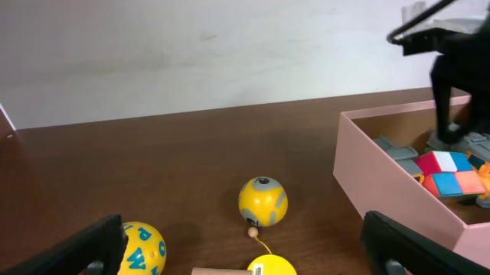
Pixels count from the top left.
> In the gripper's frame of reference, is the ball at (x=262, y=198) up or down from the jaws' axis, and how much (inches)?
Down: 4.1 in
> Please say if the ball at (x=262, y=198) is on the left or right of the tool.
Right
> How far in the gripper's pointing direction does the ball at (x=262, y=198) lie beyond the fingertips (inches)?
Approx. 5.6 in
